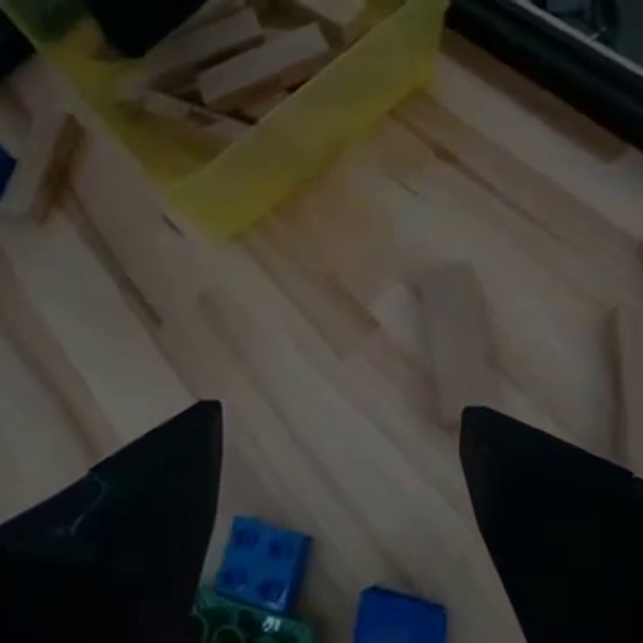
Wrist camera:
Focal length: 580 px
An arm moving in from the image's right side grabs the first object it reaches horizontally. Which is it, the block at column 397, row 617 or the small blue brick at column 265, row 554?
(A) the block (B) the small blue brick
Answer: (A) the block
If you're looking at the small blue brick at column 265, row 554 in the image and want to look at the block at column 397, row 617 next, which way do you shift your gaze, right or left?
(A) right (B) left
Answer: (A) right
